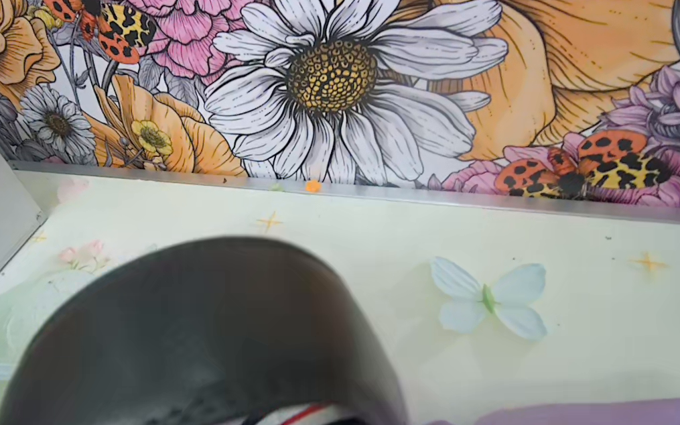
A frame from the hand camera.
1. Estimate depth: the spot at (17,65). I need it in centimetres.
About 58.4 cm.
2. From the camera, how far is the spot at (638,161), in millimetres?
It's 501 mm away.
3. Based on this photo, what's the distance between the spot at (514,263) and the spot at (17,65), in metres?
Close to 0.674 m.
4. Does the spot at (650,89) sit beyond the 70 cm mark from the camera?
no
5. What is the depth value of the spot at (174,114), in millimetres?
The depth is 585 mm.
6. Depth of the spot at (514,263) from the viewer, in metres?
That's 0.473 m.
